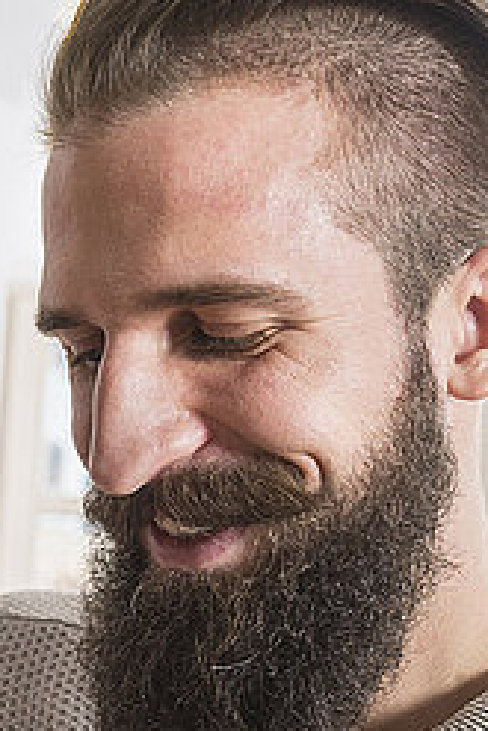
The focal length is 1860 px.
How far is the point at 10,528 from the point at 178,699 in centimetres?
409

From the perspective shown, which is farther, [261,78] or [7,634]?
[7,634]

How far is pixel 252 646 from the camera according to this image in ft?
4.00

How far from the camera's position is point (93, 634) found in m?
1.31

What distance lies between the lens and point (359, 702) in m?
1.24

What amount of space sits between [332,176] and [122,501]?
25 centimetres

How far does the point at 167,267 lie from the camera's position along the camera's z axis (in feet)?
3.85

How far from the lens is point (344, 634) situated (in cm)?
122

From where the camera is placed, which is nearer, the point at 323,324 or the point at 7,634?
the point at 323,324

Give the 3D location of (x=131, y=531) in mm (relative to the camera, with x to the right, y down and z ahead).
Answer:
(-75, 110, 1241)

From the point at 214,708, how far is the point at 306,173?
0.35 meters

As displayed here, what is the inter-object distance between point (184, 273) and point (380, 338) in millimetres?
144

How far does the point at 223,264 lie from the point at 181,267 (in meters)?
0.03

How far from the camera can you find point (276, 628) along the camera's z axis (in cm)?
121

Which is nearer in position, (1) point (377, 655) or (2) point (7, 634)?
(1) point (377, 655)

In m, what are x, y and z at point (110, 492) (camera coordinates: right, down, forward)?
(-0.09, 0.08, 1.21)

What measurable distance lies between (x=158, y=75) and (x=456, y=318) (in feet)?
0.88

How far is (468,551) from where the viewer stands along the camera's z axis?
4.33 ft

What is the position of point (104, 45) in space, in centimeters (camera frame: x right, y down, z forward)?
(-9, -22, 128)

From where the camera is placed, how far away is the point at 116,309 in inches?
47.0

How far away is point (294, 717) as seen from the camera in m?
1.22
